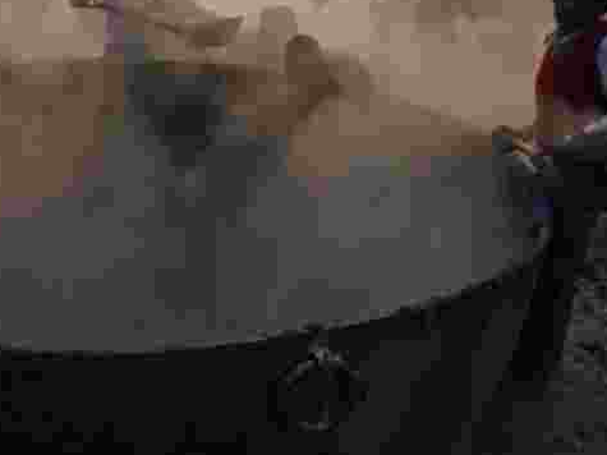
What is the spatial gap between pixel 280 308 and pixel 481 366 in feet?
6.73

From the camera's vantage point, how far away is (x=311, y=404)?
2.39m

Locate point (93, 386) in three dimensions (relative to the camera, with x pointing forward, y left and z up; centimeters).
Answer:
(225, 65, -49)

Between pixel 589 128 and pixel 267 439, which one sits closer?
pixel 267 439

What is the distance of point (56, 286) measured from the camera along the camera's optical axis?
5014 mm

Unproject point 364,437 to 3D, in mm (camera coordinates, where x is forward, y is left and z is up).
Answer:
(2791, -208, -755)

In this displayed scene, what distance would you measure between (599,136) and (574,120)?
367 millimetres

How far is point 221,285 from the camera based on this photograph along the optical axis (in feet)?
16.9

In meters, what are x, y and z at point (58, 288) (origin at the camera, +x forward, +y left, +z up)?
(5.00, 1.71, -0.43)

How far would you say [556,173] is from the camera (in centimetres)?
353

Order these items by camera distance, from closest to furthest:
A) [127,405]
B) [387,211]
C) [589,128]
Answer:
[127,405], [589,128], [387,211]

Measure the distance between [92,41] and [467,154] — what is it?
8827 millimetres

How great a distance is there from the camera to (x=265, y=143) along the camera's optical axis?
548cm

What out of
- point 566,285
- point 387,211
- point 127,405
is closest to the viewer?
point 127,405

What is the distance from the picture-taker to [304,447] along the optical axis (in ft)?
8.64

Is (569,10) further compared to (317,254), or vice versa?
(317,254)

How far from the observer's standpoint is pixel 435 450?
10.5ft

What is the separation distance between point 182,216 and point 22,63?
1618mm

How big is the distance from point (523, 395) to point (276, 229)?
199cm

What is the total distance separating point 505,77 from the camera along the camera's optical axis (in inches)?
629

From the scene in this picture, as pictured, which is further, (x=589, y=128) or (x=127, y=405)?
(x=589, y=128)

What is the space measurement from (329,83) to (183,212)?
56.2 inches

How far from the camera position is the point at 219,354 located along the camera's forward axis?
2278 mm
